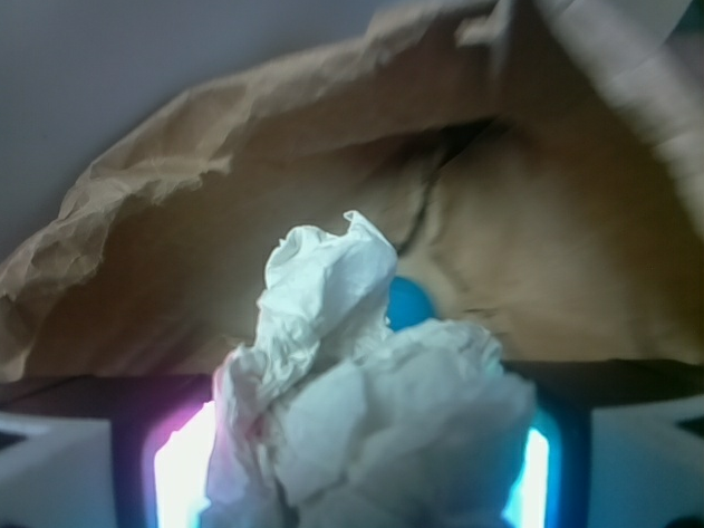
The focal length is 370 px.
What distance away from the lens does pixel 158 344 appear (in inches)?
7.38

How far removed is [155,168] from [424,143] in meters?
0.133

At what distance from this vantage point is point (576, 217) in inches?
7.17

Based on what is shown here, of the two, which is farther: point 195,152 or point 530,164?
point 530,164

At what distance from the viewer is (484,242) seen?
19.0 cm

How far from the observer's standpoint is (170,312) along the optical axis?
0.597ft

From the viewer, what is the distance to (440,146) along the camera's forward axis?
0.189m

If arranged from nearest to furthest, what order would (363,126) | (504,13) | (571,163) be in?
1. (504,13)
2. (363,126)
3. (571,163)

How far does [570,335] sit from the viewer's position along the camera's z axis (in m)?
0.177

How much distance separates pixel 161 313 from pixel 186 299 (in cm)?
1.4

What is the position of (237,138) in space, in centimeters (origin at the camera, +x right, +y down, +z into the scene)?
(-3.6, -3.9, 11.2)

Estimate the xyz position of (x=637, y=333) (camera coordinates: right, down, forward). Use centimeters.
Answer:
(13.7, 3.3, 17.1)

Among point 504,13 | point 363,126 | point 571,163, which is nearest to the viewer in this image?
point 504,13

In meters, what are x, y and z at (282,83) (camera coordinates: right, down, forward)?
(-0.020, -0.053, 0.105)

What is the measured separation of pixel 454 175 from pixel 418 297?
71 mm

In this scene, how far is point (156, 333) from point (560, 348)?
202 millimetres

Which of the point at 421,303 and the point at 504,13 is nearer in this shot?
the point at 504,13

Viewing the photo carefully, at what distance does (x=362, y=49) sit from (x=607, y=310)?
0.165 meters

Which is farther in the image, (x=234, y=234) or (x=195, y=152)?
(x=234, y=234)

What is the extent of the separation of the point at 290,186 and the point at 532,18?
118mm

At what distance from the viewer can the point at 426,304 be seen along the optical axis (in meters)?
0.160

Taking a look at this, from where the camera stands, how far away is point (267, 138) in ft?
0.417

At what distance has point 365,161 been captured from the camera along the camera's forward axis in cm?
19.0
